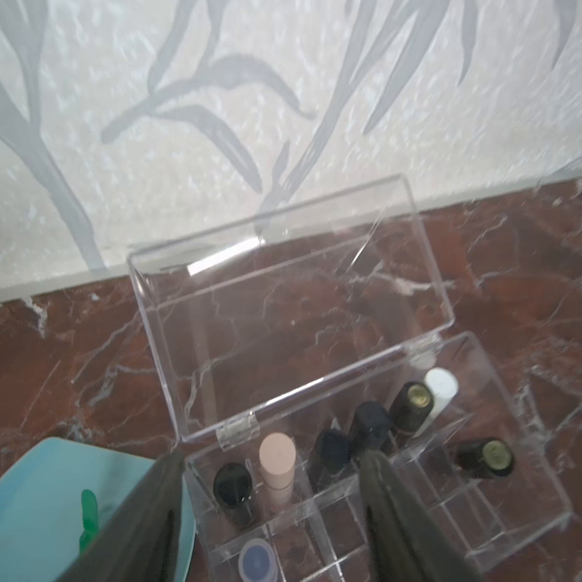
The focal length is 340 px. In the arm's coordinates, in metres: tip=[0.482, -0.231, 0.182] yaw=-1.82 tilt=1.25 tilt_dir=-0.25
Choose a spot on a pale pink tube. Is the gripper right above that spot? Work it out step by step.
Pale pink tube: pixel (276, 467)
Where the gripper would land: (271, 535)
Error right in the picture ≈ 0.002 m
Error up in the picture ≈ 0.023 m
Picture right, in the arm's axes = (cos(yaw), sin(yaw)) = (cos(-1.82), sin(-1.82)) = (-0.247, -0.969)
Picture up, in the arm's axes = (-sin(yaw), cos(yaw)) = (0.969, -0.247)
Move = error right · picture right + error up · picture up = 0.002 · (-0.247, -0.969) + 0.023 · (0.969, -0.247) = (0.022, -0.008) m
New position = tip + move = (0.482, -0.231) + (0.022, -0.008) = (0.504, -0.239) m
Distance to move = √(0.022² + (-0.008)²) = 0.023 m
Lined up (within 0.02 m)? 0.023 ≥ 0.02, so no
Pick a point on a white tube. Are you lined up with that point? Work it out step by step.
White tube: pixel (441, 391)
Where the gripper would land: (271, 535)
Error right in the picture ≈ 0.106 m
Error up in the picture ≈ 0.070 m
Picture right, in the arm's axes = (cos(yaw), sin(yaw)) = (cos(-1.82), sin(-1.82)) = (-0.247, -0.969)
Picture up, in the arm's axes = (-sin(yaw), cos(yaw)) = (0.969, -0.247)
Move = error right · picture right + error up · picture up = 0.106 · (-0.247, -0.969) + 0.070 · (0.969, -0.247) = (0.042, -0.120) m
New position = tip + move = (0.482, -0.231) + (0.042, -0.120) = (0.524, -0.351) m
Distance to move = √(0.042² + (-0.120)²) = 0.127 m
Lined up (within 0.02 m)? 0.127 ≥ 0.02, so no
